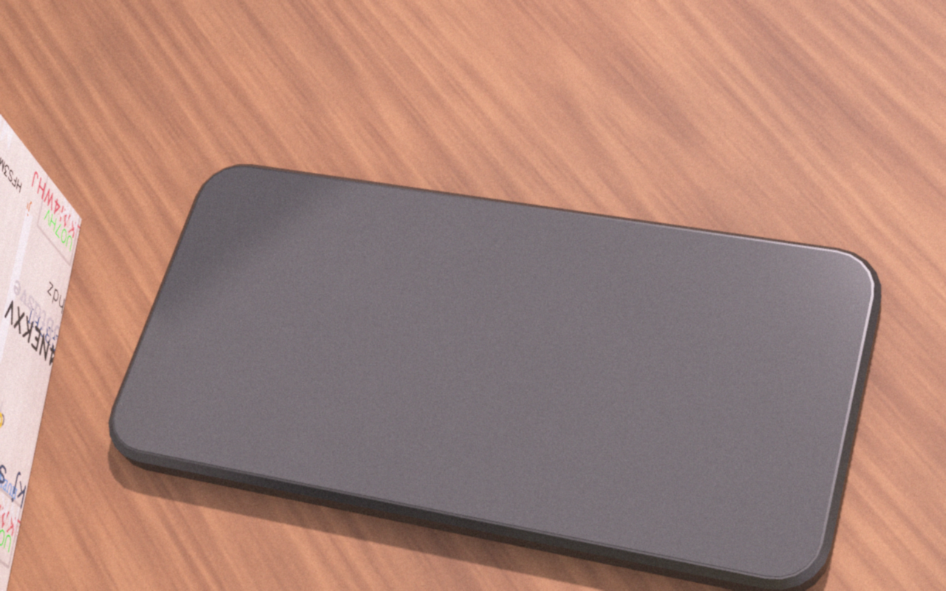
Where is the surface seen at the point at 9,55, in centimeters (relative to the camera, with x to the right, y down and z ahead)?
(-11.7, -6.0, 44.8)

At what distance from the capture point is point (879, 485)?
35.0 centimetres

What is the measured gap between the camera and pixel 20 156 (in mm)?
389

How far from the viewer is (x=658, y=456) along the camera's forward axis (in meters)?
0.353

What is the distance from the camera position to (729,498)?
346 millimetres

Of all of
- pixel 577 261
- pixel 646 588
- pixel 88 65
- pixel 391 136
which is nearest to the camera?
pixel 646 588

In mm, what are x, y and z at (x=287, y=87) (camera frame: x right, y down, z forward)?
(-44, -50, 425)

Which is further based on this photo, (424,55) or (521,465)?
(424,55)

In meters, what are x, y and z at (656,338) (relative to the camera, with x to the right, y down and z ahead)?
(0.038, 0.009, 0.365)

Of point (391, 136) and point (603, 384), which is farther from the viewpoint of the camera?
point (391, 136)

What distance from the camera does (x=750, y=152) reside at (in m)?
0.391

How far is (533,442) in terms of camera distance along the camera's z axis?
14.17 inches

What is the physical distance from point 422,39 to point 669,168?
71 millimetres

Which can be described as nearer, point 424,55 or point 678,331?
point 678,331

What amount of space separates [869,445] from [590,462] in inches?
2.19

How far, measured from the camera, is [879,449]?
35.3cm

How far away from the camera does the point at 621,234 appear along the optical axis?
14.90 inches

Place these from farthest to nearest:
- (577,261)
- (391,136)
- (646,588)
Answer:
(391,136)
(577,261)
(646,588)

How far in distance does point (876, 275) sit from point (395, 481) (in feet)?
0.350

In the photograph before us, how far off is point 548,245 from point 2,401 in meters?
0.121

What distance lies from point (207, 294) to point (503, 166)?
72 millimetres

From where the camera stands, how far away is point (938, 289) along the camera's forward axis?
1.203ft
